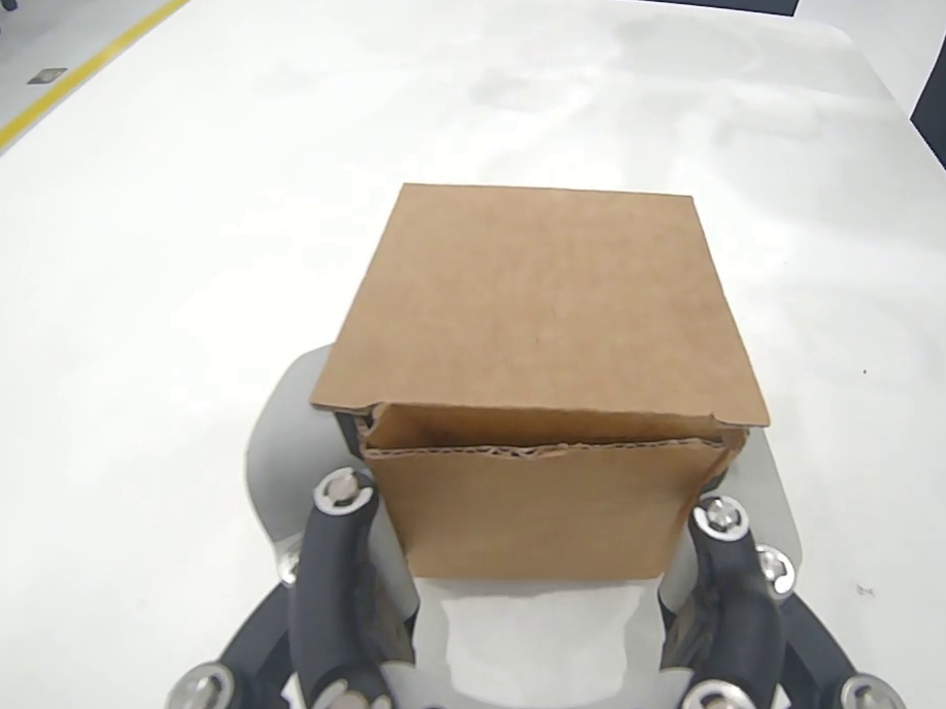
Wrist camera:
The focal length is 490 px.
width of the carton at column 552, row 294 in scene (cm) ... 9
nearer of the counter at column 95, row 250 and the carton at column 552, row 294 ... carton
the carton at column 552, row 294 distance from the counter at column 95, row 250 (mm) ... 263
